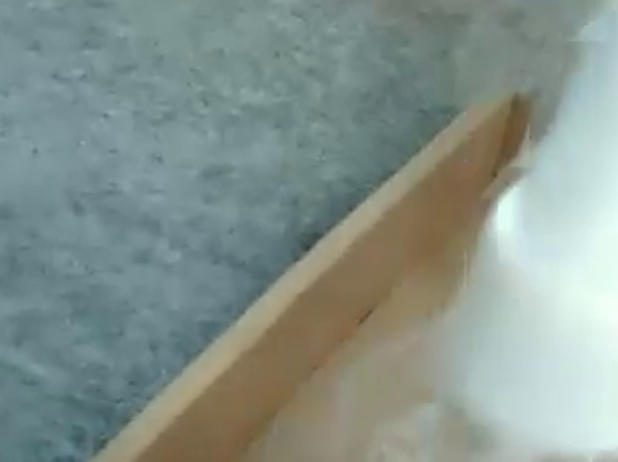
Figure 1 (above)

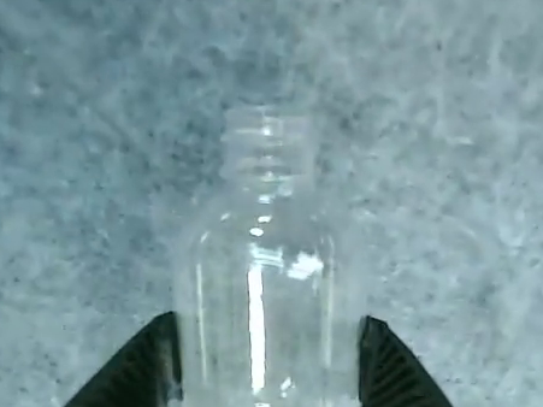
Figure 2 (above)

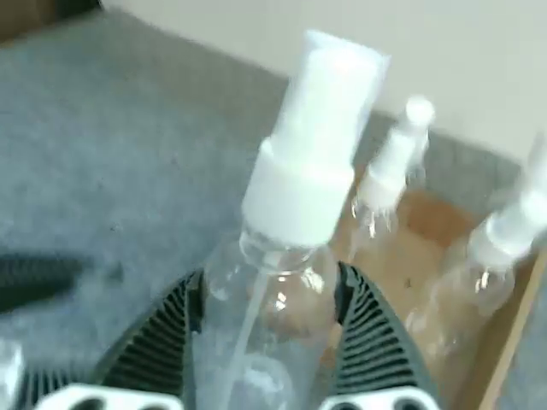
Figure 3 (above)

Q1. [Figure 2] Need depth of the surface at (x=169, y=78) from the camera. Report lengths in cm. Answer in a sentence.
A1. The distance between the camera and the surface at (x=169, y=78) comes out to 12.2 centimeters.

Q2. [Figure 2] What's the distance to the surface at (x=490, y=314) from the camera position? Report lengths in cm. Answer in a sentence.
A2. The distance between the lens and the surface at (x=490, y=314) is 13.8 centimeters.

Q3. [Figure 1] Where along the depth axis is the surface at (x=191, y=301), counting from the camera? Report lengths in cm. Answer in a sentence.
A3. The range from the camera to the surface at (x=191, y=301) is 22.6 centimeters.

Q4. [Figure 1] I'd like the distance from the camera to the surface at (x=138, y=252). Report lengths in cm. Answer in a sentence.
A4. The surface at (x=138, y=252) appears at a camera distance of 23.5 centimeters.

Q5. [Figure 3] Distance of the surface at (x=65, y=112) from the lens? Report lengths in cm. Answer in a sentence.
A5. Seen from the camera, the surface at (x=65, y=112) lies at a depth of 44.4 centimeters.

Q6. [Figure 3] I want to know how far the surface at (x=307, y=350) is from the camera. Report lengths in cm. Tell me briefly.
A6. The depth at the surface at (x=307, y=350) is 12.2 centimeters.

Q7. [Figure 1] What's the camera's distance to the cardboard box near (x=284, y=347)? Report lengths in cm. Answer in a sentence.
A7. The estimated depth of the cardboard box near (x=284, y=347) from the camera is 18.8 centimeters.

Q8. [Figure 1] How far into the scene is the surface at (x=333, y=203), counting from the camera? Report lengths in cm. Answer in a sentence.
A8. As far as I can tell, the surface at (x=333, y=203) is 25.8 centimeters from the camera.

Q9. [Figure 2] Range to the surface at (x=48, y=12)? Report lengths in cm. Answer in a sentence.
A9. The distance from the camera to the surface at (x=48, y=12) is 11.9 centimeters.

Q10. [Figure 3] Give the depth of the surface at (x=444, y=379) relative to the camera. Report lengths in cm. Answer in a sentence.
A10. The image puts the surface at (x=444, y=379) at a depth of 25.8 centimeters.

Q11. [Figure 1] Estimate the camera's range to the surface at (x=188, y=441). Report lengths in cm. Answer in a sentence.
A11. The estimated depth of the surface at (x=188, y=441) from the camera is 16.7 centimeters.

